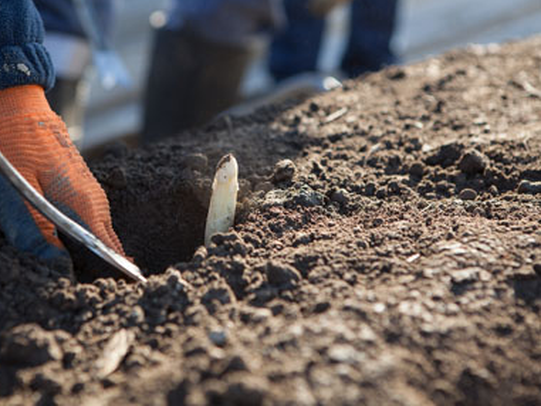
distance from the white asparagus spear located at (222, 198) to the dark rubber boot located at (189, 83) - 682mm
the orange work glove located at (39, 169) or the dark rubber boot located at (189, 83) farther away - the dark rubber boot
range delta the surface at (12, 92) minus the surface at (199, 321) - 123mm
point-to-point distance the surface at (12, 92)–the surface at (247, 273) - 263mm
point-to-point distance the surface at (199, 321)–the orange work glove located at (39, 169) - 214mm
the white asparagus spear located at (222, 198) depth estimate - 808mm
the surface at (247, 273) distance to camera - 738mm
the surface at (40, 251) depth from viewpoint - 774mm
